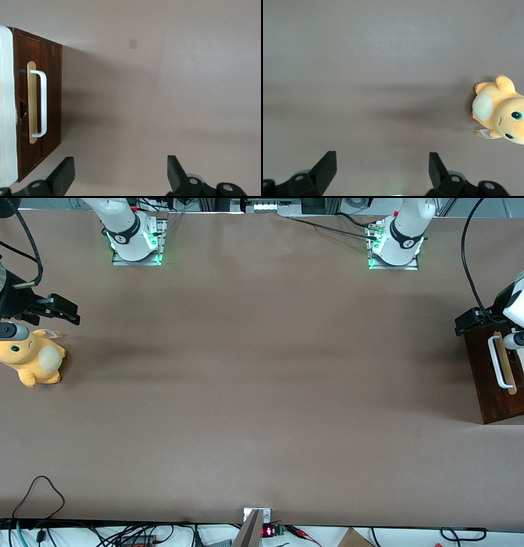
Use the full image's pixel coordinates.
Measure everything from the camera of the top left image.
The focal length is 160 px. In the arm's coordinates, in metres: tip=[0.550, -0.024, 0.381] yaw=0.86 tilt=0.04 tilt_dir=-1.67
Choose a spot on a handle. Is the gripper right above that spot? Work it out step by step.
Handle: pixel (42, 102)
Going straight down, the gripper lands at: (130, 95)
Error right in the image ≈ -0.215 m
Error up in the image ≈ 0.006 m, after correcting for the viewing angle (in raw pixels, the point is below the landing spot)
Image right, in the arm's axes = (cos(yaw), sin(yaw)) = (cos(0.86), sin(0.86)) = (0.652, 0.758)
Image up, in the arm's axes = (-sin(yaw), cos(yaw)) = (-0.758, 0.652)
Move = error right * image right + error up * image up = -0.215 * (0.652, 0.758) + 0.006 * (-0.758, 0.652) = (-0.145, -0.159) m
Goal = tip + move = (0.550, -0.024) + (-0.145, -0.159) = (0.405, -0.183) m
Distance to move = sqrt((-0.145)^2 + (-0.159)^2) = 0.215 m
Lined up (within 0.02 m)? 0.215 >= 0.02, so no
